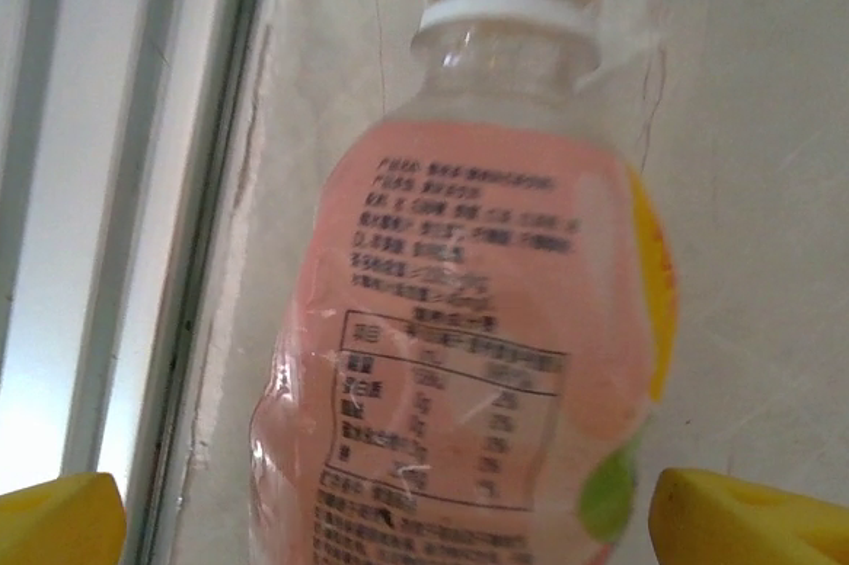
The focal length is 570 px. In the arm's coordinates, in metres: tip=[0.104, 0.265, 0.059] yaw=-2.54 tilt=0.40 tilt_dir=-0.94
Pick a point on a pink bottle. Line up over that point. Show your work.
Pink bottle: at (471, 373)
Where the gripper would land: (386, 418)
Error right in the image ~ 0.011 m
Error up in the image ~ 0.025 m
Image right, in the arm's axes = (cos(yaw), sin(yaw)) = (cos(-2.54), sin(-2.54)) = (-0.824, -0.566)
Image up, in the arm's axes = (-sin(yaw), cos(yaw)) = (0.566, -0.824)
Move = error right * image right + error up * image up = 0.011 * (-0.824, -0.566) + 0.025 * (0.566, -0.824) = (0.005, -0.027) m
New position = tip + move = (0.104, 0.265) + (0.005, -0.027) = (0.109, 0.238) m
Length of the move = sqrt(0.005**2 + (-0.027)**2) = 0.027 m
Lined up already (within 0.02 m)? 0.027 >= 0.02, so no
